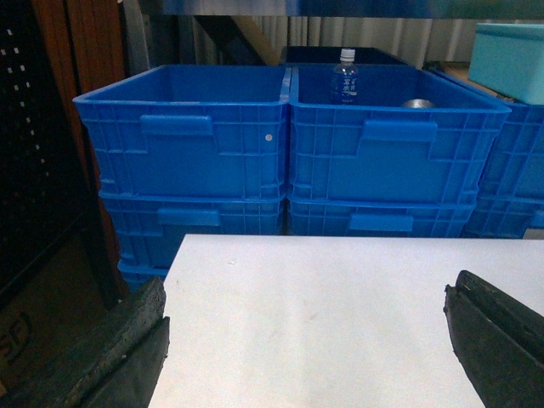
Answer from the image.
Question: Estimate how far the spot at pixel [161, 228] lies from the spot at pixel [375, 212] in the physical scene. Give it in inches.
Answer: 14.3 inches

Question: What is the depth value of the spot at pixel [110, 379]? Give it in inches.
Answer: 3.0 inches

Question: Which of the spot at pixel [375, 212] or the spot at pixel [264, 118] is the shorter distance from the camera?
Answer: The spot at pixel [264, 118]

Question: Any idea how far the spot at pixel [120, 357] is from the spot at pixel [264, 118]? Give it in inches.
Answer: 17.7 inches

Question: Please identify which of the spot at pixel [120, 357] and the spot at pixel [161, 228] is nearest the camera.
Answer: The spot at pixel [120, 357]

